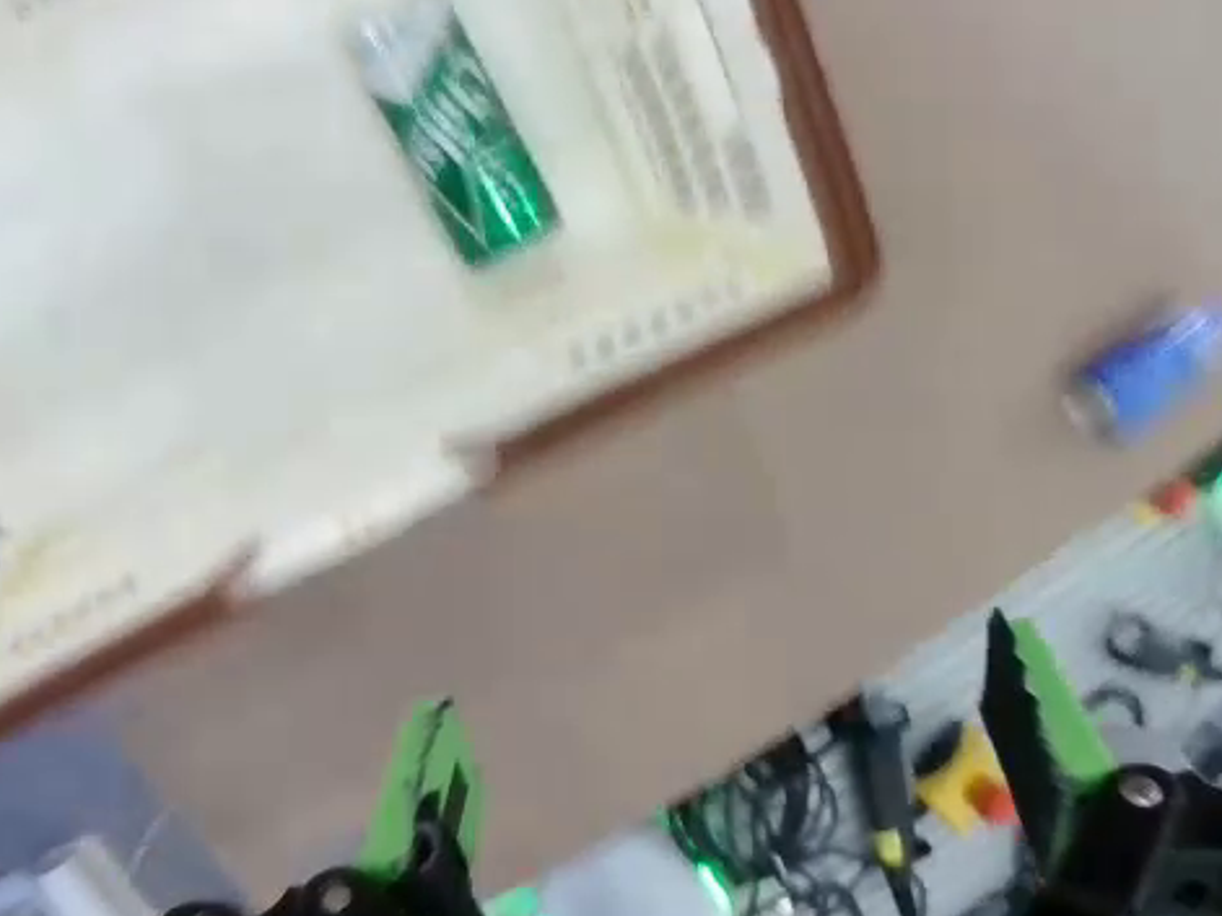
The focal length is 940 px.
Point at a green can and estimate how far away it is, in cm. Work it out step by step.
Pixel: (455, 125)
Edges: (404, 152), (501, 101)
Apparent size = √((501 − 404)² + (152 − 101)²) = 110 px
Real size ≈ 4.9 cm
Distance = focal length × real size ÷ apparent size = 940 × 4.9 ÷ 110 = 41.9 cm
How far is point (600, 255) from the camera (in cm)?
47.7
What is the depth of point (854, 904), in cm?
83.9
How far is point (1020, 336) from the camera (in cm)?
59.3
